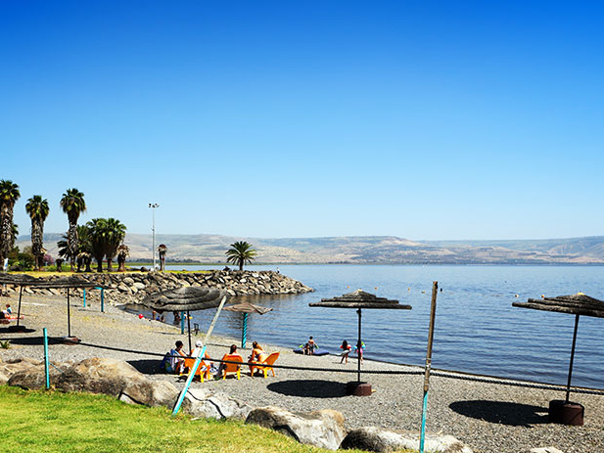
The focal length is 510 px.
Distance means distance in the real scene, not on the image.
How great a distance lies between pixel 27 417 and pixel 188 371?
844 centimetres

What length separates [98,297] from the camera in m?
60.3

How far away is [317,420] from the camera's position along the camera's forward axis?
9.47 m

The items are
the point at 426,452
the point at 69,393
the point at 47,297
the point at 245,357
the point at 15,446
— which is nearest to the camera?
the point at 15,446

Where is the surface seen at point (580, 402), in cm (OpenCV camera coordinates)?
(787, 501, 1511)

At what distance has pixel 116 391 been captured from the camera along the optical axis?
10.5 metres

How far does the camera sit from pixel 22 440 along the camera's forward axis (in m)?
7.62

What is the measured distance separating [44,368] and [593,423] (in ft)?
44.1

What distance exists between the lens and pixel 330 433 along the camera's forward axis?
9335 mm

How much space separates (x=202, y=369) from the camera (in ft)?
52.6

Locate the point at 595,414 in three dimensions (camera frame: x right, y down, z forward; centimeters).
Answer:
(777, 499, 1414)

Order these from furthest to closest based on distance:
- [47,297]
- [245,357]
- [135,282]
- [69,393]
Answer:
[135,282] → [47,297] → [245,357] → [69,393]

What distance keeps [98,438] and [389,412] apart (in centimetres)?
797

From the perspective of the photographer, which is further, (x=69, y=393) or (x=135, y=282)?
(x=135, y=282)

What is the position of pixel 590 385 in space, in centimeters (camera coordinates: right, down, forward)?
(1376, 764, 2546)

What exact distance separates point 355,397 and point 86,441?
351 inches

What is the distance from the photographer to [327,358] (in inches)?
1039

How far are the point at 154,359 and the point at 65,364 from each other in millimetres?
5631

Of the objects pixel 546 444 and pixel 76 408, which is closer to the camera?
pixel 76 408

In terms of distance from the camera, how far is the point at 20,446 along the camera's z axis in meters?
7.36

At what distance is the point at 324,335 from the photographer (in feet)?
136

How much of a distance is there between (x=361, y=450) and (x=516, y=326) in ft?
146

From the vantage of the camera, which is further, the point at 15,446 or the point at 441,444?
the point at 441,444
